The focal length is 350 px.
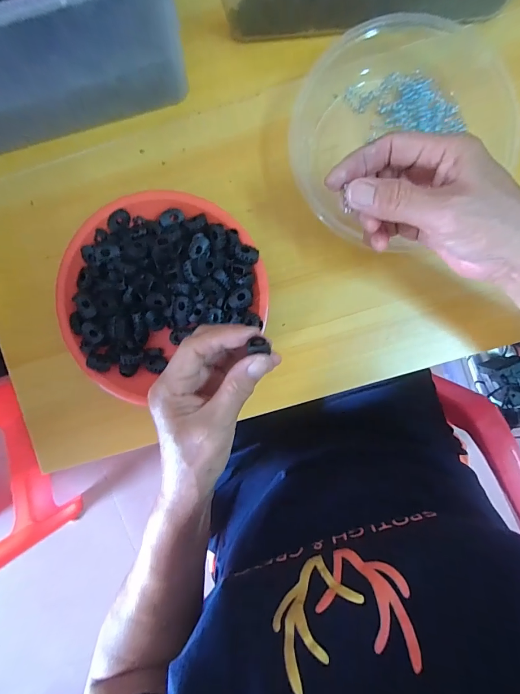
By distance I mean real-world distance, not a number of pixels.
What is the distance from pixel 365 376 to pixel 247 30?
341 mm

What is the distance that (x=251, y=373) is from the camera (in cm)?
24.4

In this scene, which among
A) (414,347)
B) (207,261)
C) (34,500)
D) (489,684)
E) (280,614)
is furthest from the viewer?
(34,500)

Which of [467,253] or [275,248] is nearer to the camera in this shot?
[467,253]

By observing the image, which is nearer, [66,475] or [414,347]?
[414,347]

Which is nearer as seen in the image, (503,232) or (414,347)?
(503,232)

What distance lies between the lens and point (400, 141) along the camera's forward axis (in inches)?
8.77

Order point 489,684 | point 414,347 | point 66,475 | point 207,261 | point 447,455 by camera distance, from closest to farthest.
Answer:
point 489,684, point 207,261, point 414,347, point 447,455, point 66,475

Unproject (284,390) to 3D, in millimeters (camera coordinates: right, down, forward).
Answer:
(26, 45, 363)

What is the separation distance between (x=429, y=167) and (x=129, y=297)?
0.255 metres

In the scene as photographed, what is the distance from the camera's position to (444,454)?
45.6 centimetres

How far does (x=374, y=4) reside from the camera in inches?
11.79

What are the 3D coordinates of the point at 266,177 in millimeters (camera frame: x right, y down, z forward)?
(6, -165, 339)

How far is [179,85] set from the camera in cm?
31.7

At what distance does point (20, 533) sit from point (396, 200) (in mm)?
959

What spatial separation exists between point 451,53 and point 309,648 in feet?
1.529

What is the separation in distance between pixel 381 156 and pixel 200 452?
231 millimetres

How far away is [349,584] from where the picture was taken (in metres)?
0.215

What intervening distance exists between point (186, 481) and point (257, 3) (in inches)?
15.40

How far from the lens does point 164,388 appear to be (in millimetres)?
239

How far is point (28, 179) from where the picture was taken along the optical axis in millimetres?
352

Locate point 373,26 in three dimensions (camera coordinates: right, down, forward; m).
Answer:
(0.093, -0.263, 0.286)

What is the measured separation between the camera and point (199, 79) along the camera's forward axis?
341 mm
